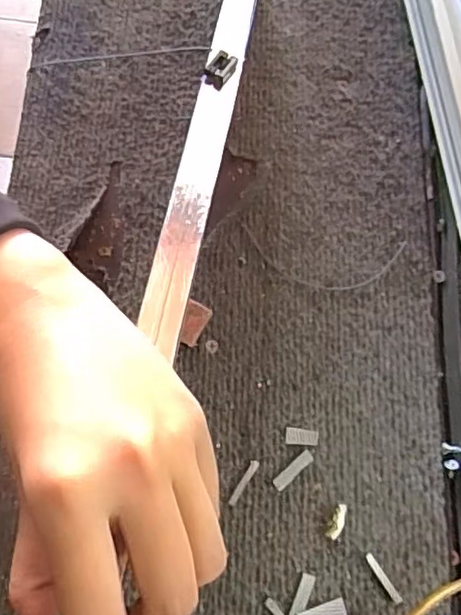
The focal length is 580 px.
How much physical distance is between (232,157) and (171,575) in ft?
0.785

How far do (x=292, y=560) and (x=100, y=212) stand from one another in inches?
8.33

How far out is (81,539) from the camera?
0.170m

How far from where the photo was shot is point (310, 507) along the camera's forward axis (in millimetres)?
315

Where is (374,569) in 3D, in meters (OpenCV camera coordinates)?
(0.070, 0.128, 0.311)

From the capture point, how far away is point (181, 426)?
19.9 centimetres

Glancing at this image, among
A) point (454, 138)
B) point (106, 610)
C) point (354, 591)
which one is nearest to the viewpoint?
point (106, 610)

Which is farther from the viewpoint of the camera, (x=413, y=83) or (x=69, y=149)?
(x=413, y=83)

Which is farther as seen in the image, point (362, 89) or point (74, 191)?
point (362, 89)

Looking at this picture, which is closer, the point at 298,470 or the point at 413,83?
the point at 298,470

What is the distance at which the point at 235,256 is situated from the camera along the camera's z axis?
13.31 inches

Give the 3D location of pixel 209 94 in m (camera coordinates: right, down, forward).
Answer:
(-0.012, -0.121, 0.318)

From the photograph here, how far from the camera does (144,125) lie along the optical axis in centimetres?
34.7

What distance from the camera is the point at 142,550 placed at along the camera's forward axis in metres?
0.180

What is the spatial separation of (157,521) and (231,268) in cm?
18.0

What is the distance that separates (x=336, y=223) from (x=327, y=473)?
139mm

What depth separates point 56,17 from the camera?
1.168 feet

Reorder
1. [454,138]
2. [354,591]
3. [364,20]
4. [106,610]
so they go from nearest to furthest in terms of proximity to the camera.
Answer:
[106,610] → [354,591] → [454,138] → [364,20]

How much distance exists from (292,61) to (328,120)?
0.047m

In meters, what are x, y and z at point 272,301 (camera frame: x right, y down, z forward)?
(0.023, -0.005, 0.335)

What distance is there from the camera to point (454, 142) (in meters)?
0.342

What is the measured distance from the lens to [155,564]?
0.181m

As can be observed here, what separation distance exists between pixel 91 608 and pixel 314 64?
1.072 ft
